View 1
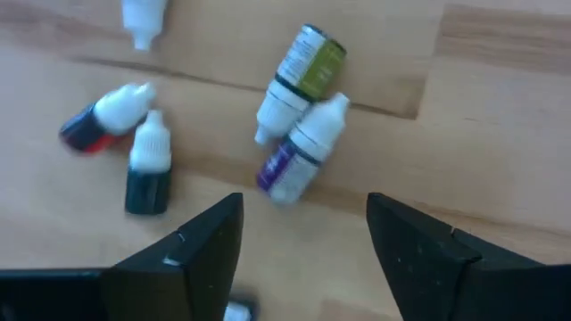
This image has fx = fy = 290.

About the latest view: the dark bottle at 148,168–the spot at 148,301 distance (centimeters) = 9.5
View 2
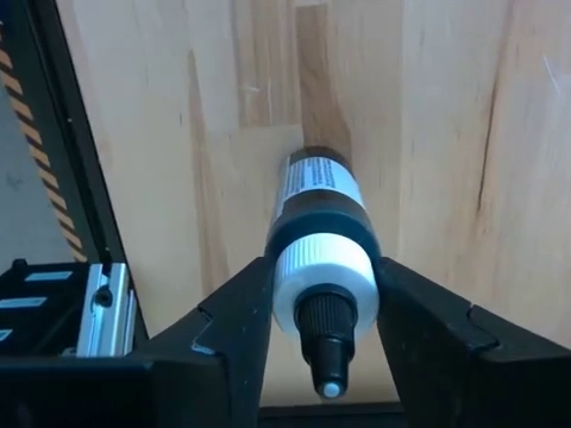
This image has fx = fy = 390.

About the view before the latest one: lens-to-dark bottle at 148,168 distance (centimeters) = 13.0
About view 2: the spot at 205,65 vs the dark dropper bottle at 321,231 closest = dark dropper bottle at 321,231
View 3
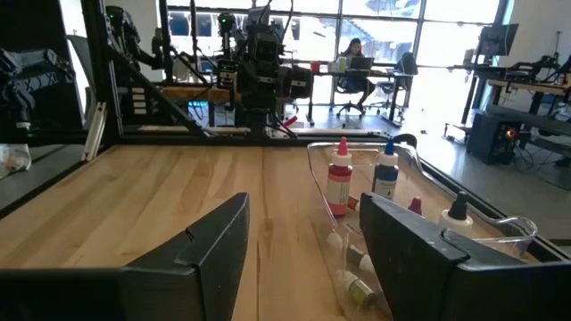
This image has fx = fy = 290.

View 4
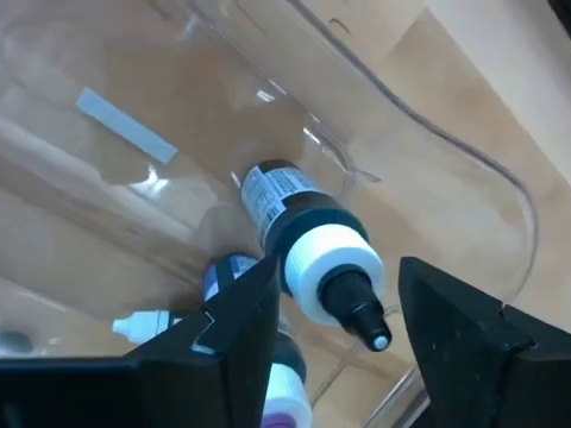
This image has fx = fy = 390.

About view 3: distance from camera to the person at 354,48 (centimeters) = 421.4
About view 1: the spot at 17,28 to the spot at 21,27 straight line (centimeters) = 0.3
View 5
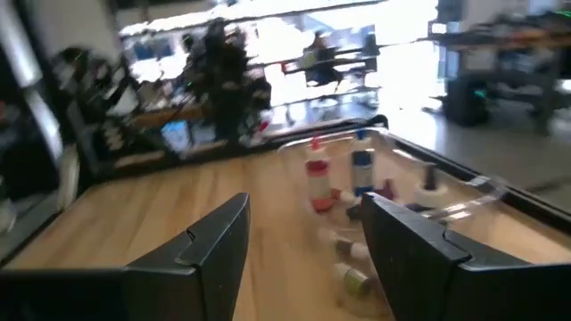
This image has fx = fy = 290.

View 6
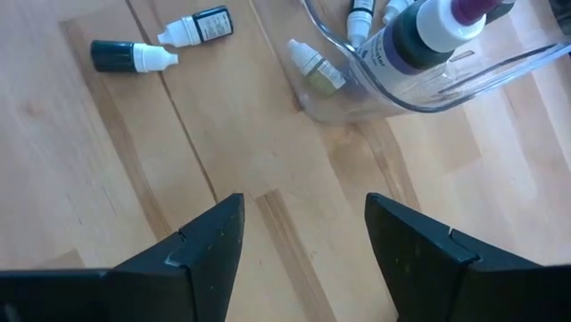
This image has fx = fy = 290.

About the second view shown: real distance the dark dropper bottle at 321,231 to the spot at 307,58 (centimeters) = 9.2
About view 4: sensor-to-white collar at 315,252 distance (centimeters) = 11.1
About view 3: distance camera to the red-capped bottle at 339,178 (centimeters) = 42.4
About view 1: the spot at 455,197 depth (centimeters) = 11.8
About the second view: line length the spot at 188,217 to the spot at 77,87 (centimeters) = 7.5
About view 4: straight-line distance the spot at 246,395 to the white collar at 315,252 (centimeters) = 4.6
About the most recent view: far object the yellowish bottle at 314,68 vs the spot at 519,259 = yellowish bottle at 314,68
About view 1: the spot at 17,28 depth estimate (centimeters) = 15.4
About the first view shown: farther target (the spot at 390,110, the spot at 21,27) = spot at 21,27
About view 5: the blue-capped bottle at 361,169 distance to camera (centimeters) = 44.2
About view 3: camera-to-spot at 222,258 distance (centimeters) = 7.4
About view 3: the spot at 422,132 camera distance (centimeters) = 424.1
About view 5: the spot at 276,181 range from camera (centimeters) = 58.2
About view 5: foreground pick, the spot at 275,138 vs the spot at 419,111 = spot at 275,138
